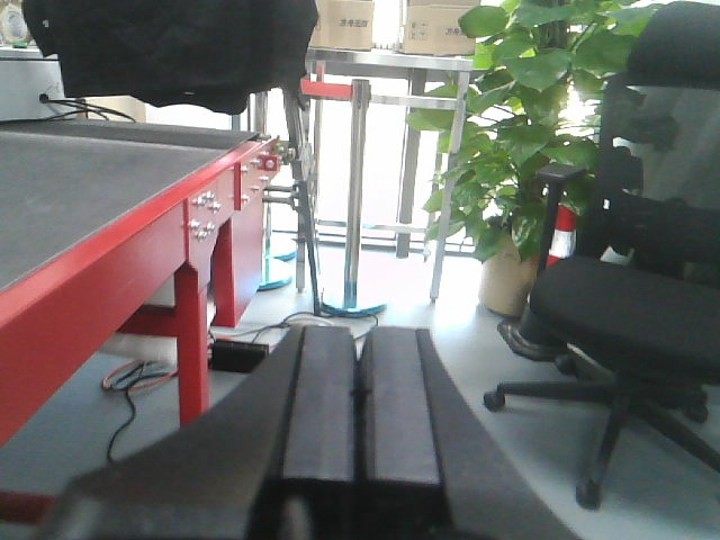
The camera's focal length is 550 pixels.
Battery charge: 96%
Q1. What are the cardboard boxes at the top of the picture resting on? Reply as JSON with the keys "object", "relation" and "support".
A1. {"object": "cardboard boxes", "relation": "on", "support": "metal rack"}

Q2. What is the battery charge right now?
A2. The battery charge is 96%.

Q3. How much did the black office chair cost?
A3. The photo can't show what the chair cost, so I can't tell.

Q4. Please tell me the depth of the spot at (87, 334) as seen from the camera. Use feet. Return JSON.
A4. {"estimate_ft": 1.6}

Q5. Which is at a greater distance from the camera, the spot at (426, 284) or the red table at (101, 224)? Return JSON.
A5. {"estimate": "spot at (426, 284)"}

Q6. Which one is more distant from the lens: the spot at (442, 97) or the spot at (572, 200)? Return JSON.
A6. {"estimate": "spot at (442, 97)"}

Q7. Checking: how far is the red table at (101, 224) from the spot at (426, 284), in feet? Return JSON.
A7. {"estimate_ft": 6.5}

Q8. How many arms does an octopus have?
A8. An octopus has eight arms.

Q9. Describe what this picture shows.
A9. It shows an indoor workspace with a red-framed table on the left, a black office chair on the right, and a leafy potted plant and a metal rack in front of bright windows, with dark gripper fingers at the bottom.

